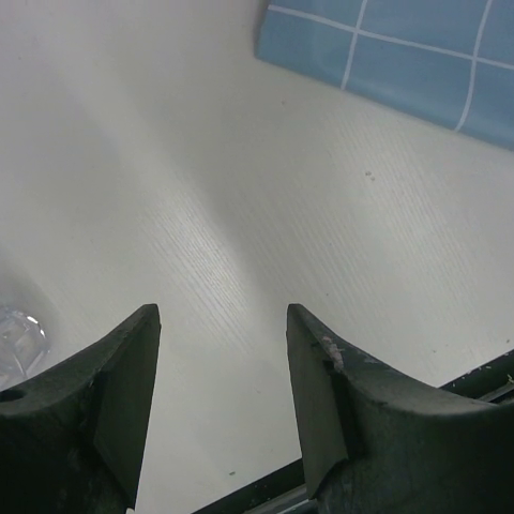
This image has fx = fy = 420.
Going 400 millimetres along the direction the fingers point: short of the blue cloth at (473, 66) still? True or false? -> False.
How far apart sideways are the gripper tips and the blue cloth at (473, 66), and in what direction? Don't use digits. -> Right by one hundred seventy-six millimetres.
